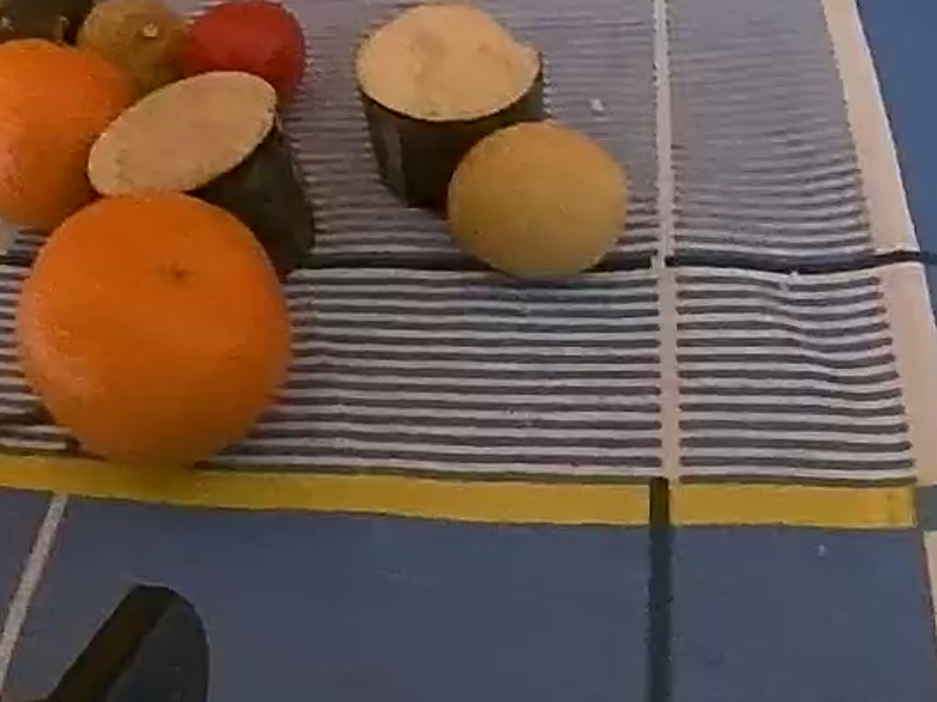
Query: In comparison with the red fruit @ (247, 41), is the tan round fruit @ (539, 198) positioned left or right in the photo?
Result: right
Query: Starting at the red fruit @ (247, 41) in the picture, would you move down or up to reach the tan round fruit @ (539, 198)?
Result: down
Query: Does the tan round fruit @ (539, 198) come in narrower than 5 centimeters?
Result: yes
